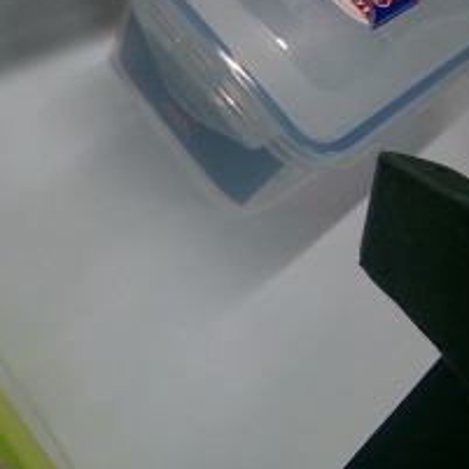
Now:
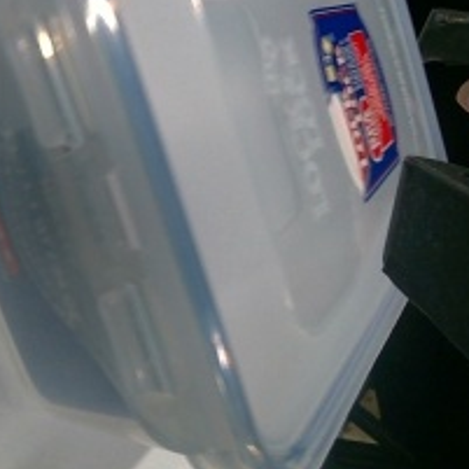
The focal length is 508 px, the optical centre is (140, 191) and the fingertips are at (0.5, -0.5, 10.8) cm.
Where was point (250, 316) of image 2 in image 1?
[279, 83]
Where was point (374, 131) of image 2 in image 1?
out of view
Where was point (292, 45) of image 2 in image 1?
out of view
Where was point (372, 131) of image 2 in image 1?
out of view
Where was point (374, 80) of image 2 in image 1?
out of view
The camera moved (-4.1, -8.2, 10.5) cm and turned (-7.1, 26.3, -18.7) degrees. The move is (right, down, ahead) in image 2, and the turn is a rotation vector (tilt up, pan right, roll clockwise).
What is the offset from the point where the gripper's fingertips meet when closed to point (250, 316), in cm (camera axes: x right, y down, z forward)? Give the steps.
Same point in image 1: (279, 83)
Lens distortion: small
Without the rotation = (279, 83) rotated by (7.1, -26.3, 18.7) degrees = (84, 33)
Parallax in y = 33 - 316 = -283 px
Pixels from centre = 33 - 191 = -158 px
Depth = (focal length × move down - pixels from centre × move ahead) / parallax = (508 × (-8.2) - (-158) × 10.5) / (-283) = (-4165.6 - (-1659)) / (-283) = -2506.6 / (-283) = 8.9 cm
Right of the camera = (x - centre x) × depth / focal length = (250 - 140) × 8.9 / 508 = 1.9 cm
Down from the camera = (y - centre y) × depth / focal length = (316 - 191) × 8.9 / 508 = 2.2 cm
Offset = (right, down, depth) - fingertips = (1.9, 2.2, 8.9) - (0.5, -0.5, 10.8) = (1.4, 2.7, -1.9) cm
Is that point where the fingertips would close? no
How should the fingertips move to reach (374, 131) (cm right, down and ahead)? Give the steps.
Same point in image 1: out of view, so can't triangulate
Estimated depth ≈ 14.6 cm
Right of the camera = (x - centre x) × depth / focal length = (374 - 140) × 14.6 / 508 = 6.7 cm
Down from the camera = (y - centre y) × depth / focal length = (131 - 191) × 14.6 / 508 = -1.7 cm
Offset = (right, down, depth) - fingertips = (6.7, -1.7, 14.6) - (0.5, -0.5, 10.8) = (6.2, -1.2, 3.8) cm
Is that point where the fingertips would close? no
